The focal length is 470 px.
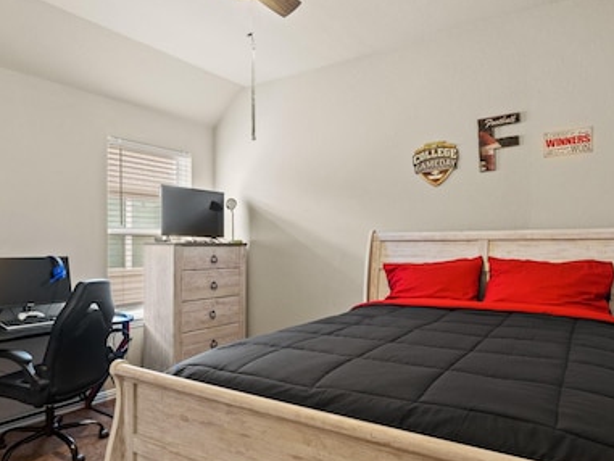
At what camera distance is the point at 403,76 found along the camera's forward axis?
3.51 meters

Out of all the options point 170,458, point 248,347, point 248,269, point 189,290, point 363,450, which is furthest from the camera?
point 248,269

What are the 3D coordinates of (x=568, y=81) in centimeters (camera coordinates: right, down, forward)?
(155, -88, 295)

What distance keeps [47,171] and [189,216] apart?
1.07m

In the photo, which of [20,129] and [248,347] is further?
[20,129]

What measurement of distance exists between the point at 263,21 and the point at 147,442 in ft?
8.79

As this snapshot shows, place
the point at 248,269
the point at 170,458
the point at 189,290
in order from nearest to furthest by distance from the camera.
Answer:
the point at 170,458, the point at 189,290, the point at 248,269

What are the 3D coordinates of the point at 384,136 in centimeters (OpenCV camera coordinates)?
(57, -69, 357)

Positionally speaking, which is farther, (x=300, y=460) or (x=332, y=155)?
(x=332, y=155)

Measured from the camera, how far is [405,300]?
2.77 m

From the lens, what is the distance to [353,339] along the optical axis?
1777 millimetres

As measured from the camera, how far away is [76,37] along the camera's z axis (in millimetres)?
3050

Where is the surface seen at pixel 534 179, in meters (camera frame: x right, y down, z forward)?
(1.40, -0.31, 3.02)

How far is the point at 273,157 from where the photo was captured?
410cm

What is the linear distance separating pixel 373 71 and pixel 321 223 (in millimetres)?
1209

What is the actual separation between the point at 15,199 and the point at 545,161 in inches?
133

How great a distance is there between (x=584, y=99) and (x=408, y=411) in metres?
2.58

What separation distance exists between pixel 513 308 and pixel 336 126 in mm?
1995

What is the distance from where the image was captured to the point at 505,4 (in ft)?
9.89

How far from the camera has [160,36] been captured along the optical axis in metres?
3.27

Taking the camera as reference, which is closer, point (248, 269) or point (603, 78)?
point (603, 78)

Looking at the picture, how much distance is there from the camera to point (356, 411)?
1109mm

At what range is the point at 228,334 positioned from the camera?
150 inches
